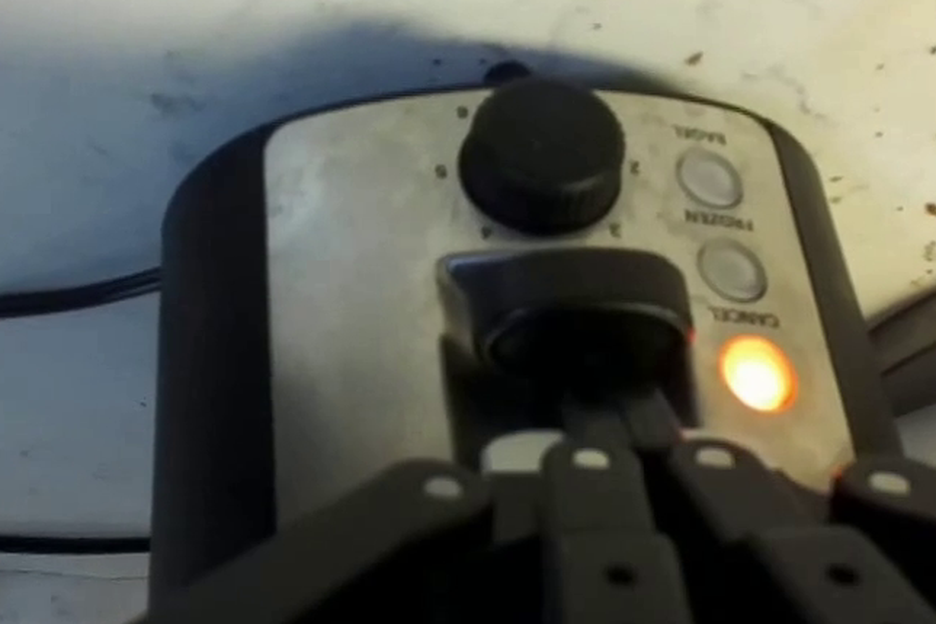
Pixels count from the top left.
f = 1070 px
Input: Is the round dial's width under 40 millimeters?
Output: yes
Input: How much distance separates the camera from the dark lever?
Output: 169 millimeters
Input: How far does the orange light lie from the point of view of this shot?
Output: 181 millimeters
